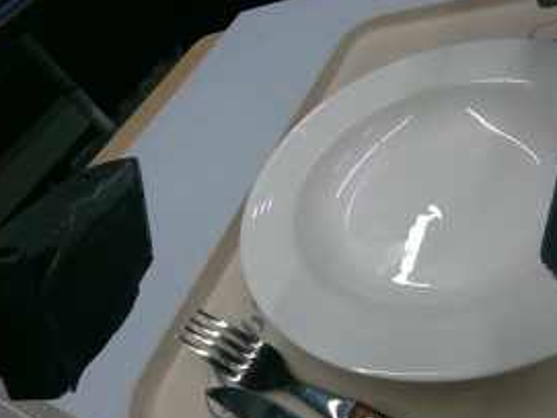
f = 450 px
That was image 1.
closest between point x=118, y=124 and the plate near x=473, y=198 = plate near x=473, y=198
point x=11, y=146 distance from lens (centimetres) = 168.3
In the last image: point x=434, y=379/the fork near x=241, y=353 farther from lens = fork near x=241, y=353
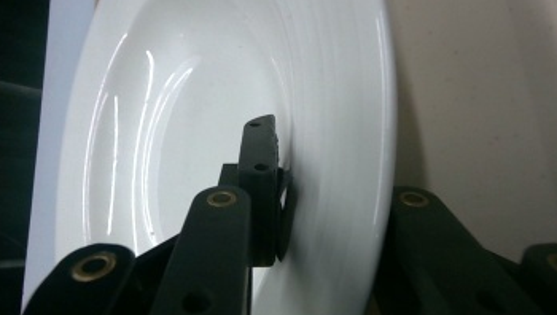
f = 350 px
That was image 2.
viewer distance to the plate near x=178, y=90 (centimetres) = 17.6
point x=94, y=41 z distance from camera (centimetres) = 18.9
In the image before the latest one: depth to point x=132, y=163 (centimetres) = 9.4
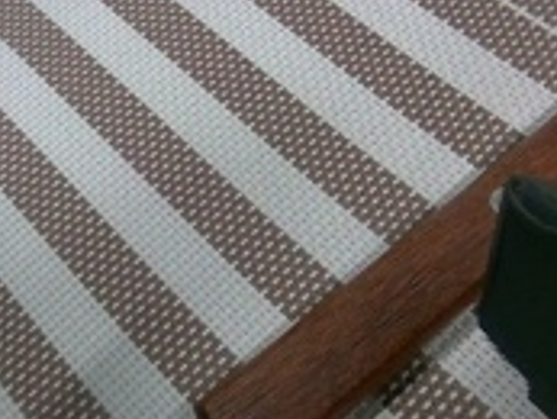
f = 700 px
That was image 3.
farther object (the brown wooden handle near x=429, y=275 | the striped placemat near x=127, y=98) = striped placemat
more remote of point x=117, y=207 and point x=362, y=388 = point x=117, y=207
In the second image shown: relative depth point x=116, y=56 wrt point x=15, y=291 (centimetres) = -121.3
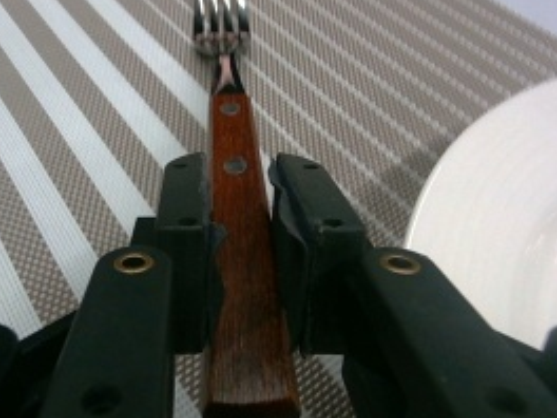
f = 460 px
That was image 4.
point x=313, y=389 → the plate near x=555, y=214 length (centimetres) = 8.1
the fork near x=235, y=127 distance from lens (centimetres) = 14.6
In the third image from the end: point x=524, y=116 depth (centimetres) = 7.7
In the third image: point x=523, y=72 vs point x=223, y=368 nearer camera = point x=223, y=368
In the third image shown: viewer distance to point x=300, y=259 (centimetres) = 12.8
